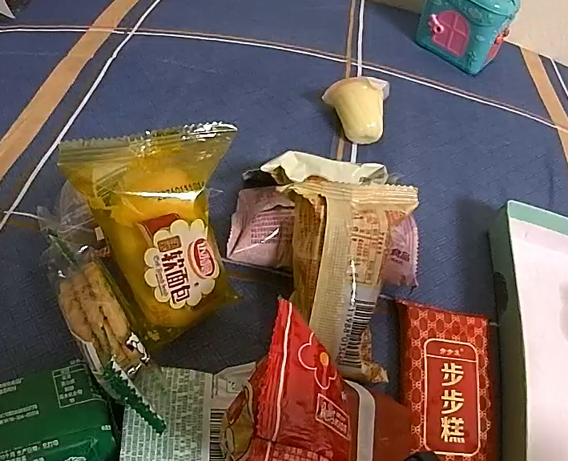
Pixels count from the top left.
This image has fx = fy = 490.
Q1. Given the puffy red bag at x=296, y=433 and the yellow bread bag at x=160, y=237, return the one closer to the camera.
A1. The puffy red bag.

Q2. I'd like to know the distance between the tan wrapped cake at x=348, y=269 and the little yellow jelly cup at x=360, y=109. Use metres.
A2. 0.162 metres.

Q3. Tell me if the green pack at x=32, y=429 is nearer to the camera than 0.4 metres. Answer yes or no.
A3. Yes.

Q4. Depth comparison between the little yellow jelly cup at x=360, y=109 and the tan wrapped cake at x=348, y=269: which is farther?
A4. The little yellow jelly cup.

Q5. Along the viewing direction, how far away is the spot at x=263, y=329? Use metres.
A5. 0.248 metres.

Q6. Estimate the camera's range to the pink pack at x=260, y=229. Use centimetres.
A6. 24.7 centimetres.

